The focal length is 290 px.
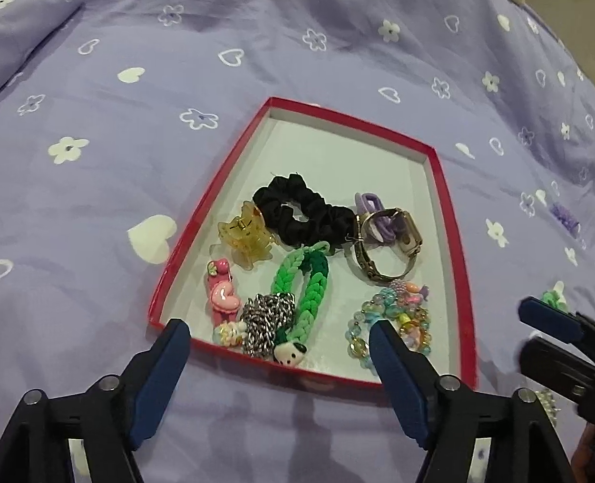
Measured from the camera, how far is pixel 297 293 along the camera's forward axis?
0.657 ft

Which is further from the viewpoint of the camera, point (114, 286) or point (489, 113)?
point (489, 113)

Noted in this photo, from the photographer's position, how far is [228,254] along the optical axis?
8.09 inches

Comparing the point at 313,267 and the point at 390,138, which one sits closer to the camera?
the point at 313,267

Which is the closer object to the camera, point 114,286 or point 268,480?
point 268,480

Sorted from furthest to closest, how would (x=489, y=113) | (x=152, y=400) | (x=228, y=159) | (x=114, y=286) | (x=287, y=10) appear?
(x=489, y=113), (x=287, y=10), (x=228, y=159), (x=114, y=286), (x=152, y=400)

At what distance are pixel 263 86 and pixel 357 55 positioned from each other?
0.191 metres

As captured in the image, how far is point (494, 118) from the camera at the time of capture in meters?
0.464

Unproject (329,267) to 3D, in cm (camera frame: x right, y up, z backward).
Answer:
(2.4, -1.9, -22.1)

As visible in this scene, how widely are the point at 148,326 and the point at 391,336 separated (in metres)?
0.139

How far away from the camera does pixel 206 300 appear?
0.181 meters

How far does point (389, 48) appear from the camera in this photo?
1.350 ft

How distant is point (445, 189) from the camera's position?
278mm

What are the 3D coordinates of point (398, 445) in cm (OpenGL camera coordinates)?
(6.1, -11.8, -13.4)

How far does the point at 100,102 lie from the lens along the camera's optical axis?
0.844 ft

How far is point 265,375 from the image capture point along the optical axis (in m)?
0.160

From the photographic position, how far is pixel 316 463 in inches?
4.87

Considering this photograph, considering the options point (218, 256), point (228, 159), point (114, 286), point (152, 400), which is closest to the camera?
point (152, 400)

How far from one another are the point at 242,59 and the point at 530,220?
49.0 cm

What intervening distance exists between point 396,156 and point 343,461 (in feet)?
1.065

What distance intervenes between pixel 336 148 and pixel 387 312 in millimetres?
198

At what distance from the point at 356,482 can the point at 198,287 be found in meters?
0.156

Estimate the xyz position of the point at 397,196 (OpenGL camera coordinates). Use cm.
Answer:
(10.5, 4.8, -29.3)
